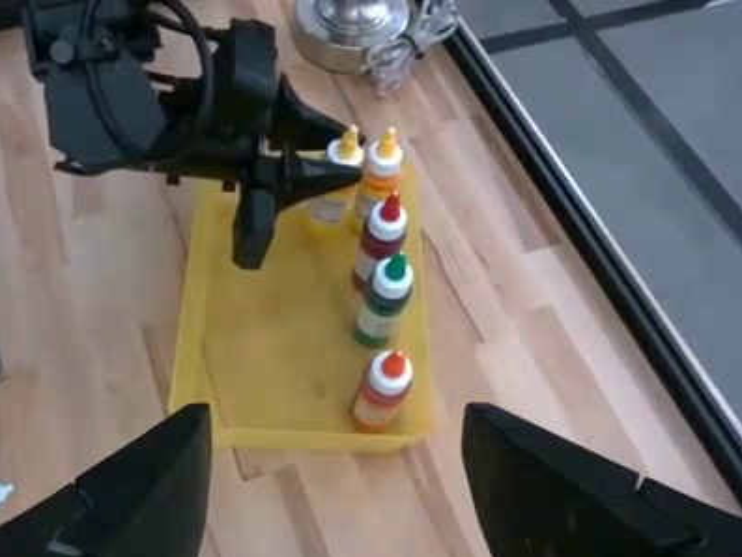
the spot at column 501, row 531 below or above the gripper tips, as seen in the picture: below
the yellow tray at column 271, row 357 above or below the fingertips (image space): above
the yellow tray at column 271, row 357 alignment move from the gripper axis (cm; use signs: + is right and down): -2.7, 14.5
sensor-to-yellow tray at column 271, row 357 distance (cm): 51.0
